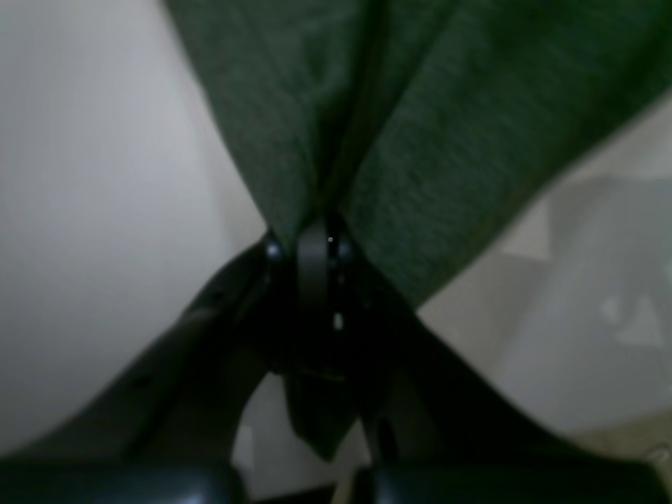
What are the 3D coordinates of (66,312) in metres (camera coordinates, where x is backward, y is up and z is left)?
(-0.228, -0.039, 0.172)

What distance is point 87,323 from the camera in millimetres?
227

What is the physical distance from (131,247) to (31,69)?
0.109 m

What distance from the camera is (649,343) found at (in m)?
0.170

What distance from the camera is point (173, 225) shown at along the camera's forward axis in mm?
197

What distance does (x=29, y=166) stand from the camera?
207mm

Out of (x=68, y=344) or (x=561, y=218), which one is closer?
(x=561, y=218)

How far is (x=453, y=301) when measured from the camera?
18.1cm

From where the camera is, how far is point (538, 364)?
179 mm

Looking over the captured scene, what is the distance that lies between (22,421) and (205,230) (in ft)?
0.730

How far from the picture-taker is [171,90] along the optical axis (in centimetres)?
17.8

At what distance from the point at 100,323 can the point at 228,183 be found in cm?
12.9

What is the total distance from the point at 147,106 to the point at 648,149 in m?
0.216

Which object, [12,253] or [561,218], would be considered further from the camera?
[12,253]

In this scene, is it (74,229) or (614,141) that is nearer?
(614,141)

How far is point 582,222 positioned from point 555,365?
0.065 meters

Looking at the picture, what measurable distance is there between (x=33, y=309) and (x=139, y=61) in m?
0.175

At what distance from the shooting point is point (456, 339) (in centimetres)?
18.4

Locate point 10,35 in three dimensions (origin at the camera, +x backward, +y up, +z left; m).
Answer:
(-0.188, 0.117, 0.174)

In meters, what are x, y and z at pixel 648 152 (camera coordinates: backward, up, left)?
(-0.151, 0.037, -0.116)

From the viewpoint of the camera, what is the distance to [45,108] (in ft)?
0.639
